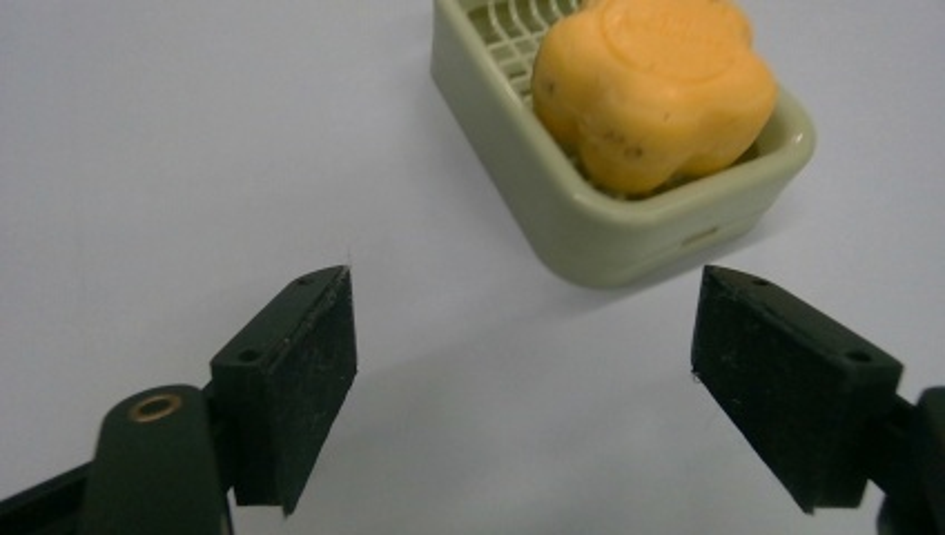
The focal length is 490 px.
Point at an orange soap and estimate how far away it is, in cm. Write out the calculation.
Location: (651, 90)
Edges: (533, 99), (776, 99)
Span in pixels = 776 - 533 = 243 px
Real span: about 6.5 cm
Depth = focal length * real span / span in pixels = 490 * 6.5 / 243 = 13.1 cm
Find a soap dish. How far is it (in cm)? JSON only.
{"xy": [622, 228], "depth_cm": 12.6}
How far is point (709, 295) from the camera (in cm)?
9.0
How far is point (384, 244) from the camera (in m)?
0.154
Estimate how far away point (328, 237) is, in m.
0.154
